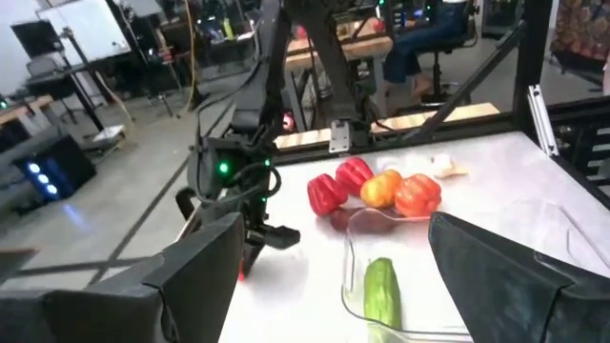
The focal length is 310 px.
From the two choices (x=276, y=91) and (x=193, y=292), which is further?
(x=276, y=91)

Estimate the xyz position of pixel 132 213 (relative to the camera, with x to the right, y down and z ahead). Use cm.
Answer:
(-133.7, 29.8, 232.8)

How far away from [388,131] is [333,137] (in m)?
0.146

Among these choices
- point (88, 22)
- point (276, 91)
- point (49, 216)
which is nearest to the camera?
point (276, 91)

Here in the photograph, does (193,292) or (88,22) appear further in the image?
(88,22)

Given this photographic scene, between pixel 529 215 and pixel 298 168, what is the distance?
48.3 centimetres

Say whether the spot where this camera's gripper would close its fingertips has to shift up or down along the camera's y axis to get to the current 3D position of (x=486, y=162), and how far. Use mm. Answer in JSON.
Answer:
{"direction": "up", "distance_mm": 44}

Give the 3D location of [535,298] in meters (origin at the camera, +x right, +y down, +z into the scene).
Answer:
(0.046, 0.025, 0.062)

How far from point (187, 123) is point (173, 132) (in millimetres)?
249

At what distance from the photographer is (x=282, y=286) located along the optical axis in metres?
0.488

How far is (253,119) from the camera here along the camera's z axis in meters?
0.451

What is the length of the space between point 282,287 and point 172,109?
13.967 feet

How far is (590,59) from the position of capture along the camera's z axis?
2.506m

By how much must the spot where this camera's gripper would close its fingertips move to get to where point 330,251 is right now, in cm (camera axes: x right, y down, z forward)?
(2.8, 11.2, 42.0)

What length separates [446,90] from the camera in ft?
8.424

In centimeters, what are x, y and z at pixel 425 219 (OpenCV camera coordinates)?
(19.9, 7.6, 52.3)

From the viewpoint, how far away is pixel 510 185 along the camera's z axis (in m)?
0.566

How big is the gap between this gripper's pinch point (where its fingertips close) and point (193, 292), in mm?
54

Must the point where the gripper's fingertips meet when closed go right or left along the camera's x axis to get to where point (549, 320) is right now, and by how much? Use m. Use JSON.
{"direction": "right", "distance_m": 0.037}

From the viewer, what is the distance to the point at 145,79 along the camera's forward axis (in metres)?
4.259

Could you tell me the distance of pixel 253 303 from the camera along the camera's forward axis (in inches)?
18.66

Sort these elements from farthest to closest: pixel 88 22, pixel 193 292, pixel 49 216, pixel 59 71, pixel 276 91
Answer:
pixel 88 22, pixel 59 71, pixel 49 216, pixel 276 91, pixel 193 292

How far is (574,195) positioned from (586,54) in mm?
2950

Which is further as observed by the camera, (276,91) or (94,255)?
(94,255)

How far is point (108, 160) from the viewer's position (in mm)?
3304

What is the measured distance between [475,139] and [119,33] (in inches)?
185.68

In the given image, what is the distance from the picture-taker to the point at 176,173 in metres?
2.715
